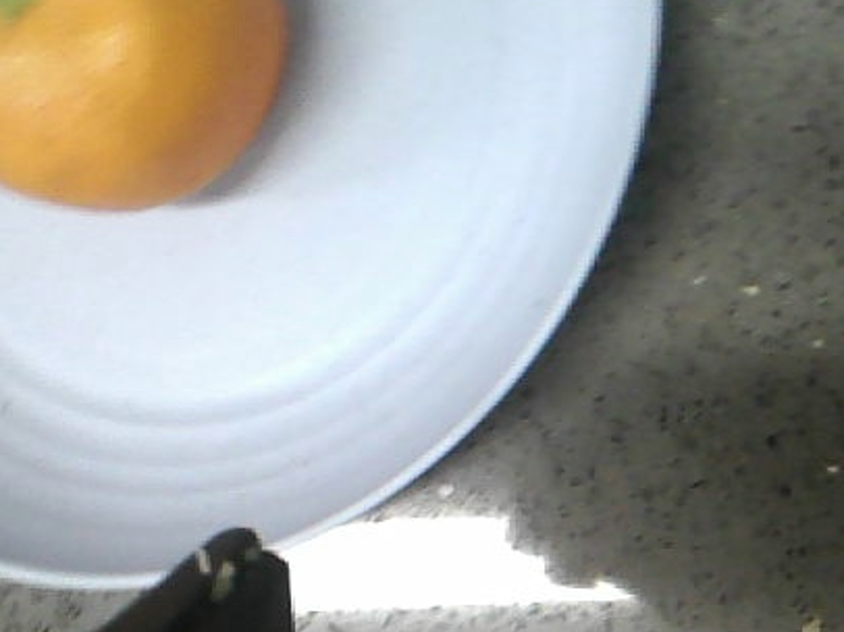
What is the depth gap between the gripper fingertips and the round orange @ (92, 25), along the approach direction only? 0.10 m
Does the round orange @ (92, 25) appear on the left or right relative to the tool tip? left
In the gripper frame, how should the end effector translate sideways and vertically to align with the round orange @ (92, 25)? left by 0.09 m; up by 0.05 m
